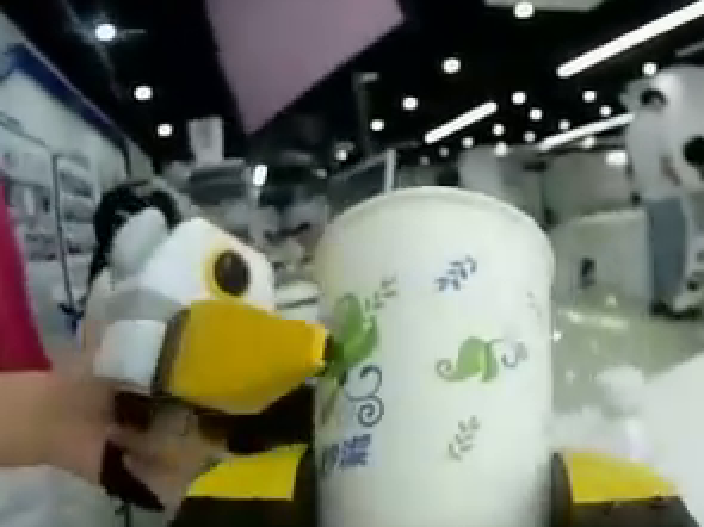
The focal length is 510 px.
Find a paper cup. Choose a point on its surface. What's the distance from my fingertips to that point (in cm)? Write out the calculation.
Where the fingertips would meet: pixel (472, 440), depth: about 12.8 cm
Paper cup: pixel (433, 277), depth: about 10.9 cm
Ahead = object depth - fingertip depth = 10.9 - 12.8 = -1.9 cm
Right of the fingertips: about -1.1 cm
Down from the fingertips: about -4.6 cm
Distance = sqrt(ahead^2 + right^2 + down^2) = sqrt((-1.9)^2 + (-1.1)^2 + (-4.6)^2) = 5.1 cm
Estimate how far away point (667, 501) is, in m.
0.081
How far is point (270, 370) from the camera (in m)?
0.104
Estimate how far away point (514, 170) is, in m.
5.644
